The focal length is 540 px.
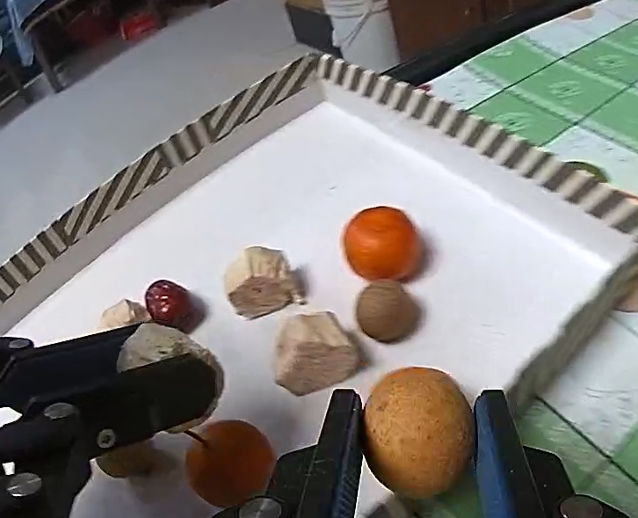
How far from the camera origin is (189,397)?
140 millimetres

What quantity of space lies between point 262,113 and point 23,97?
3949mm

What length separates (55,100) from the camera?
310.2cm

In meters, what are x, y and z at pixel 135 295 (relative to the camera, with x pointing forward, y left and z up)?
(0.267, 0.094, -0.018)

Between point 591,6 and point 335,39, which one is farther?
point 335,39

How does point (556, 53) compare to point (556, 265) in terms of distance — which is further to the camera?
point (556, 53)

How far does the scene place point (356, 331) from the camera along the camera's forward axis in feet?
0.709

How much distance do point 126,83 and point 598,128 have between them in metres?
2.972

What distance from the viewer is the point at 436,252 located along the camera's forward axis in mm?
232

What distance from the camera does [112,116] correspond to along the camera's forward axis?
8.367ft

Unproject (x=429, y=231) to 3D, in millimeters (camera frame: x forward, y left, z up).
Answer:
(241, -50, 12)

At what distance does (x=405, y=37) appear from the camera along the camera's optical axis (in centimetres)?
165.9

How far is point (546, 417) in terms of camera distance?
172mm

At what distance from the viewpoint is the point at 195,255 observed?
274mm

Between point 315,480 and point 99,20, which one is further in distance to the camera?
point 99,20

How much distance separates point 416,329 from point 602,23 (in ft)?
1.024

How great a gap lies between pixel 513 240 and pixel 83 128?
2.782 meters
